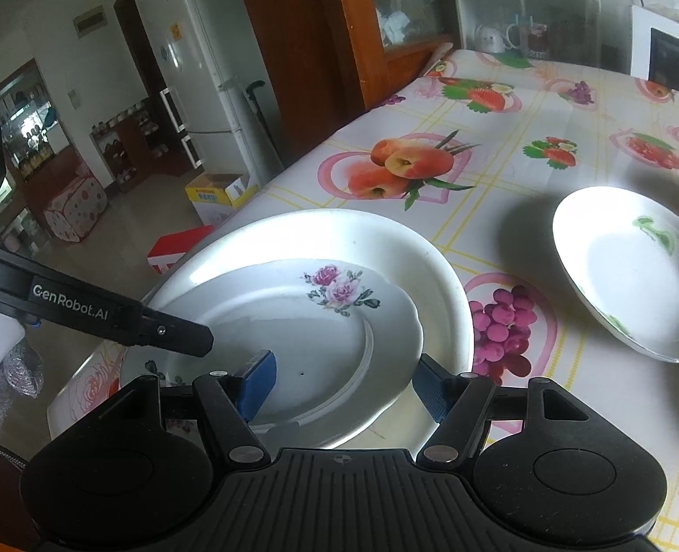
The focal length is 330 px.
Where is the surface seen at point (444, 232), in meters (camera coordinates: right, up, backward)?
(0.086, 0.036, -0.262)

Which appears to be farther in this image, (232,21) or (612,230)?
(232,21)

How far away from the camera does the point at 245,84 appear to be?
3.352 ft

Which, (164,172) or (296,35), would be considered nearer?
(296,35)

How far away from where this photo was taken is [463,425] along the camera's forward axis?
67 mm

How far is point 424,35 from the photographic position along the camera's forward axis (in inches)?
25.30

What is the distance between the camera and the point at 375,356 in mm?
145

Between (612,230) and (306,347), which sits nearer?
(306,347)

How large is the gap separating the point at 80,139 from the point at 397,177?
139.72 inches

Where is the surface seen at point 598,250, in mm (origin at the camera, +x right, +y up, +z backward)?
(209, 22, -205)

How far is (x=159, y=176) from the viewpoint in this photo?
8.939 feet

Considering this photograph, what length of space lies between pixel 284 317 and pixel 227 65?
3.754ft

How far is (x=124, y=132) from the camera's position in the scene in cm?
259.9

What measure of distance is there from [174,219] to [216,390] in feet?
7.297

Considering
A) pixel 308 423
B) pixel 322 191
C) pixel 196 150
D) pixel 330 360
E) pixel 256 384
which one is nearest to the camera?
pixel 256 384

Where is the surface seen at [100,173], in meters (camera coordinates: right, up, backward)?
(-2.462, 1.066, -2.634)

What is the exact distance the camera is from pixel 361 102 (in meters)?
0.534

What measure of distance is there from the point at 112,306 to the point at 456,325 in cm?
14.9

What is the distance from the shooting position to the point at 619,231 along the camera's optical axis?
20.7 centimetres

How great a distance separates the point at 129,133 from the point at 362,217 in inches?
139.68

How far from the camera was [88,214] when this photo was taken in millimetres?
2494

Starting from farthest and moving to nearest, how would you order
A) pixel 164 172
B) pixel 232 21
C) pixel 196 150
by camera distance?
1. pixel 164 172
2. pixel 196 150
3. pixel 232 21

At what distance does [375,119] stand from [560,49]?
59.3 cm
